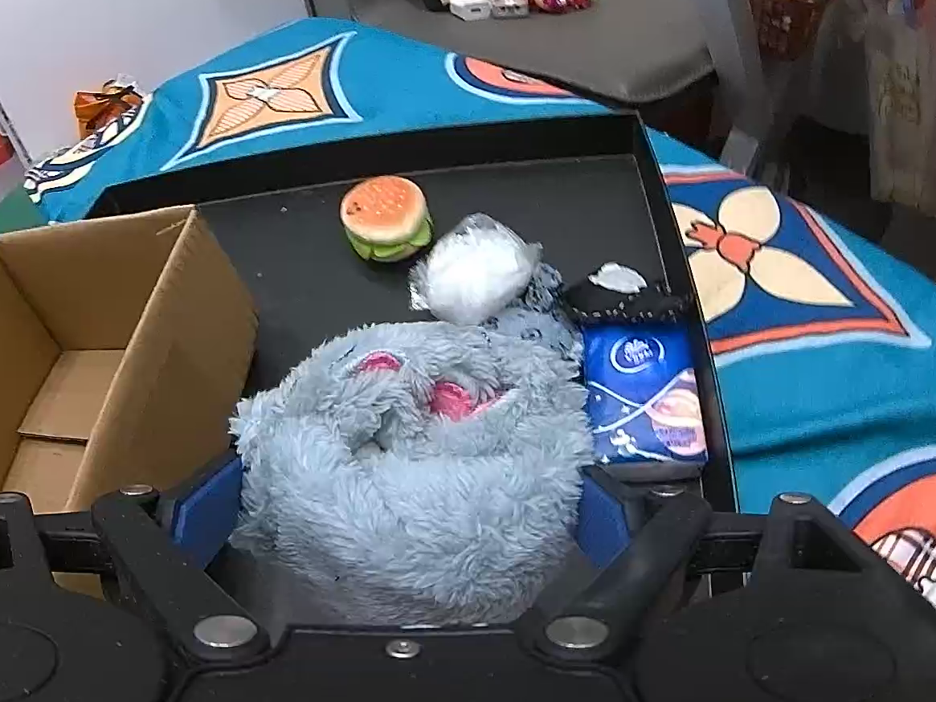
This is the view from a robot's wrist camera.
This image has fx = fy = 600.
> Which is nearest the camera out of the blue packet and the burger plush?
The blue packet
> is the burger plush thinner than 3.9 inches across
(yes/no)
Yes
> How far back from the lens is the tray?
About 14.3 inches
